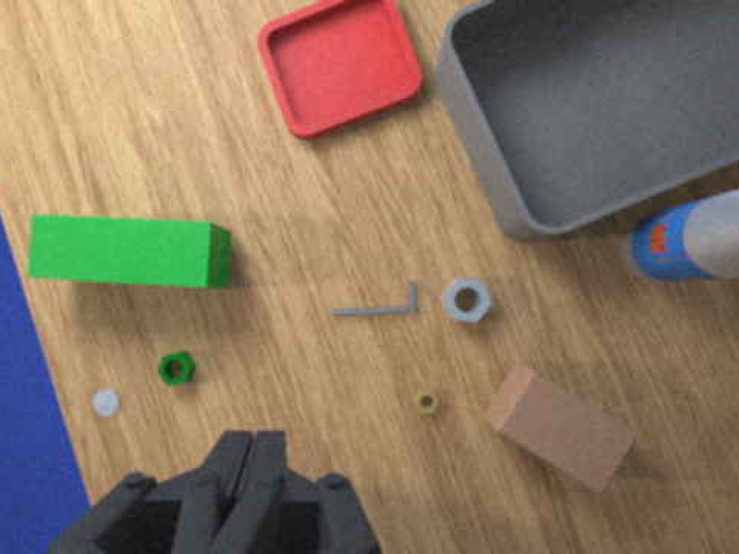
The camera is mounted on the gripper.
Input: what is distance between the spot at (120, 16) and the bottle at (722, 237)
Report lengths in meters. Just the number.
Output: 0.488
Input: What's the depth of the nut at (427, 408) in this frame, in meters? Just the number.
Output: 0.375
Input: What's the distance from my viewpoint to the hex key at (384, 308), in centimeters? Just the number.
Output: 38.1
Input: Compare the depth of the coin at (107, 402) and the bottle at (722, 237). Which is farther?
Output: coin
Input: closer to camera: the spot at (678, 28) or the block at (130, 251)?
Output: block at (130, 251)
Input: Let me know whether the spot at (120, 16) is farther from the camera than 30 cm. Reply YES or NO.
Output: YES
